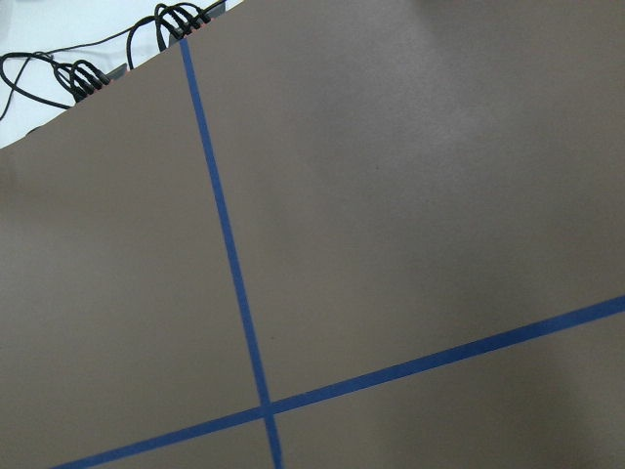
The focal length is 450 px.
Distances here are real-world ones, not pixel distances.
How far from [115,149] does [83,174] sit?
2.06 inches

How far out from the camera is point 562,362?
1.035 ft

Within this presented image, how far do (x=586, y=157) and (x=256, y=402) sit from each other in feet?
1.082

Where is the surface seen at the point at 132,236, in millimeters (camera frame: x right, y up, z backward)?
(-192, -4, -479)

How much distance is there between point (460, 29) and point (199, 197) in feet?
0.938

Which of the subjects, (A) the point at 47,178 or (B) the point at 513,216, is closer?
(B) the point at 513,216

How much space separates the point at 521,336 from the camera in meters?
0.328

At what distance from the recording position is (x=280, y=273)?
1.338 ft

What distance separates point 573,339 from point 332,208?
20.9cm

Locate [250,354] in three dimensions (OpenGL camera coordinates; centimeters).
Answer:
(-5.6, -10.9, -40.5)

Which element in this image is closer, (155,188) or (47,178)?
(155,188)

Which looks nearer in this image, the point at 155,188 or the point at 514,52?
the point at 514,52

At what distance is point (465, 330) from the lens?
342mm

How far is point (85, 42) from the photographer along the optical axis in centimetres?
71.6

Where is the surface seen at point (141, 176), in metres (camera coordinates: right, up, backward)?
(-0.186, 0.061, -0.489)

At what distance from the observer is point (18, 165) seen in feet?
1.863

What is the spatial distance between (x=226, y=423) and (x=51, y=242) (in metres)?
0.302

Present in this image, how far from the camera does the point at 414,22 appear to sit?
0.401 metres

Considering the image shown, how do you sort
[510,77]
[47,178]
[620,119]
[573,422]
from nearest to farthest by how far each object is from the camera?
[573,422]
[620,119]
[510,77]
[47,178]

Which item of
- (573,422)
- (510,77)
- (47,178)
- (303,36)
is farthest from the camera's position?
(47,178)

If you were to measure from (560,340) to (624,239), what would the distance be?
3.29 inches

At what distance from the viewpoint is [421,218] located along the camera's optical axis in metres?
0.369

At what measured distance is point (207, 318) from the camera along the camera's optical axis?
1.402 ft
